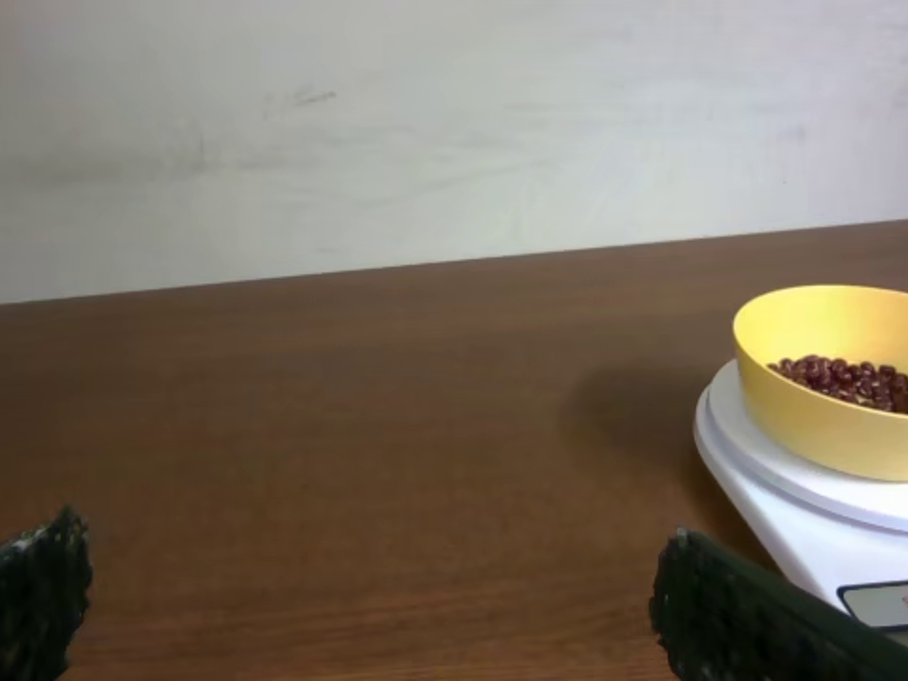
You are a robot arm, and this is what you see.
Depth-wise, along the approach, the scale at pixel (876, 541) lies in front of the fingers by 12.8 centimetres.
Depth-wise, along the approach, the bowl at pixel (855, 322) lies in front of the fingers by 23.4 centimetres.
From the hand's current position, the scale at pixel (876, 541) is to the right.
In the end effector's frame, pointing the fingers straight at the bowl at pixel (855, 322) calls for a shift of 25.9 centimetres right and 6.5 centimetres down.
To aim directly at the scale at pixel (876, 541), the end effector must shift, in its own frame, down.
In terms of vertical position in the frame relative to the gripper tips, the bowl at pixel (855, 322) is further up.
